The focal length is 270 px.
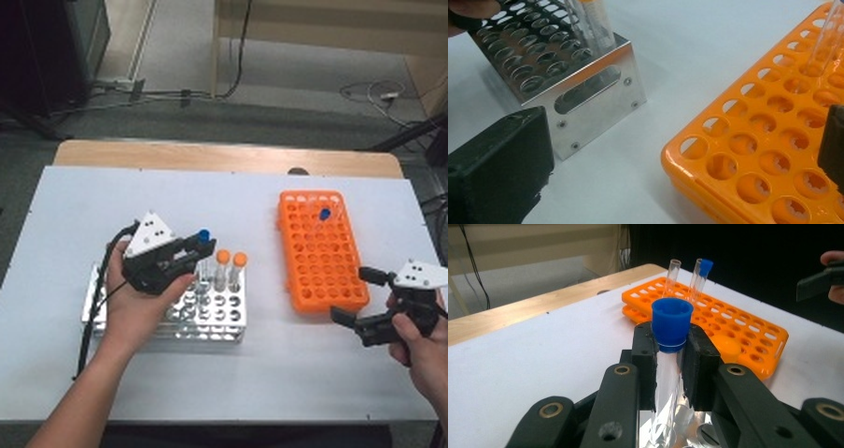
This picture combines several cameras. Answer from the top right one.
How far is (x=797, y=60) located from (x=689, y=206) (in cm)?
14.3

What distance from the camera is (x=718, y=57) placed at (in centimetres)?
31.1

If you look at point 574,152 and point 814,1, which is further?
point 814,1

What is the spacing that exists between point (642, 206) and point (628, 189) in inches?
0.77

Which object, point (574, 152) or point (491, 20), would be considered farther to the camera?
point (491, 20)

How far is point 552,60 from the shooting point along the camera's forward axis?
0.236 meters

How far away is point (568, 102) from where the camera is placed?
235 millimetres

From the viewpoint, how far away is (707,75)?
0.965 feet

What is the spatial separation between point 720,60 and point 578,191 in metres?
0.205

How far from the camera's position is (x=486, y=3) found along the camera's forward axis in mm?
273

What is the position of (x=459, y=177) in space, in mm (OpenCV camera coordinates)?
(-36, 13, 55)

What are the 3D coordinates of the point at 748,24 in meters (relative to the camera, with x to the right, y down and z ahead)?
(0.135, -0.115, 0.347)

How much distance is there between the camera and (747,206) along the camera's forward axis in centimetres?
14.1

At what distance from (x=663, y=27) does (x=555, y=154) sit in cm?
22.5

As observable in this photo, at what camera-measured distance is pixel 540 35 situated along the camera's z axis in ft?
0.892

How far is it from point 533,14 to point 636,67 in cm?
14.6

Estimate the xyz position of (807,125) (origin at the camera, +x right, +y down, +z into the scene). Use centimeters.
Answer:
(10.7, 0.9, 17.1)

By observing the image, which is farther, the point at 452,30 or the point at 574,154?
the point at 452,30

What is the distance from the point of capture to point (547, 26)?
28.2cm

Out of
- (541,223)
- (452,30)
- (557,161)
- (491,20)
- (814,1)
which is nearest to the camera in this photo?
(541,223)

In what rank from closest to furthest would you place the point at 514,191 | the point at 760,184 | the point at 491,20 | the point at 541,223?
the point at 514,191
the point at 760,184
the point at 541,223
the point at 491,20

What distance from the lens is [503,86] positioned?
0.358 m

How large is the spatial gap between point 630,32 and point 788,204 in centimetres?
31.2
